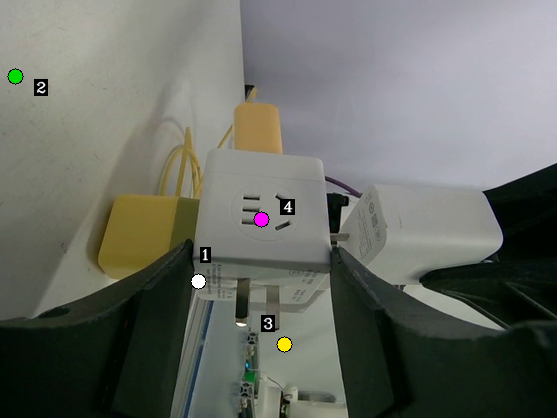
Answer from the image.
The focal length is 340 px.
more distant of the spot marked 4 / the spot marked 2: the spot marked 4
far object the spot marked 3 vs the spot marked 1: the spot marked 3
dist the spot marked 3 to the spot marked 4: 136.7 cm
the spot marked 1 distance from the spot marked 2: 10.1 cm
